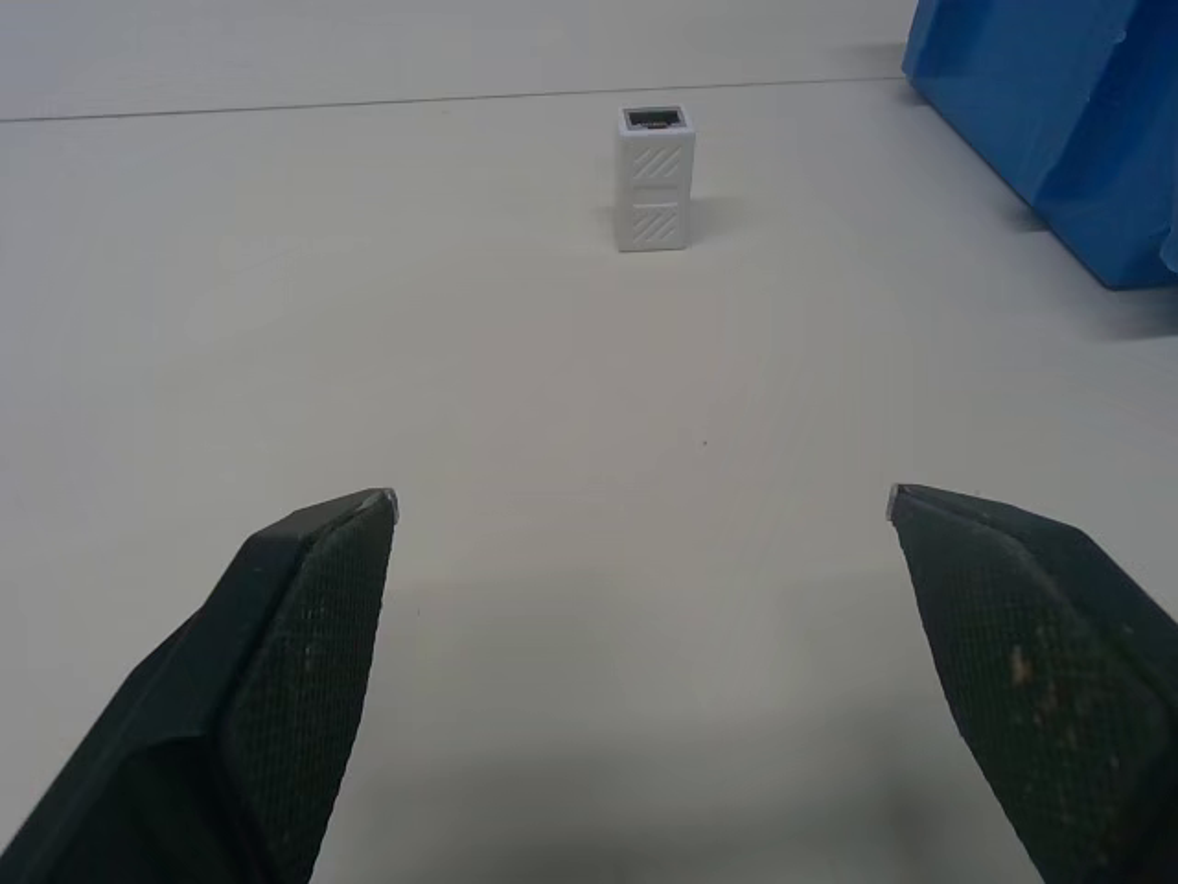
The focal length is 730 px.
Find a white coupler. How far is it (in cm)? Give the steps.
Pixel: (658, 179)
Opposite edges: (652, 252), (656, 108)
Apparent span = sqrt((656 - 652)^2 + (252 - 108)^2) = 144 px
Actual span: about 3.9 cm
Distance from the camera = focal length * actual span / apparent span = 730 * 3.9 / 144 = 19.8 cm
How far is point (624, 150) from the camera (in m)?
0.190
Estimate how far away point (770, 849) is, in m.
0.103
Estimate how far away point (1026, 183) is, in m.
0.220
